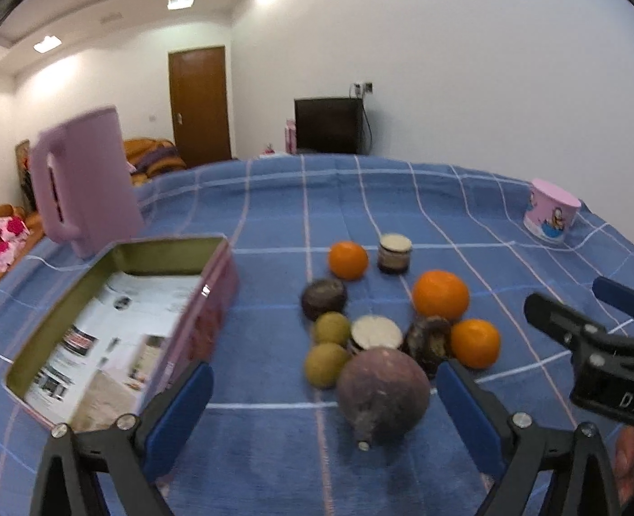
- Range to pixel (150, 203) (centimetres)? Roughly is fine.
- Approx. 43 centimetres
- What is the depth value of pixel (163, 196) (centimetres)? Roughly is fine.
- Approx. 43 centimetres
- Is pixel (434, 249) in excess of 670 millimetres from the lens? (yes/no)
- No
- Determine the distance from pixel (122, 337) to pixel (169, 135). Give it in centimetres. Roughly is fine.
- Approx. 429 centimetres
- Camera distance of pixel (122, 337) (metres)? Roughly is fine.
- Approx. 0.19 metres
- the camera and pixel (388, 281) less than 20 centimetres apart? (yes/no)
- No
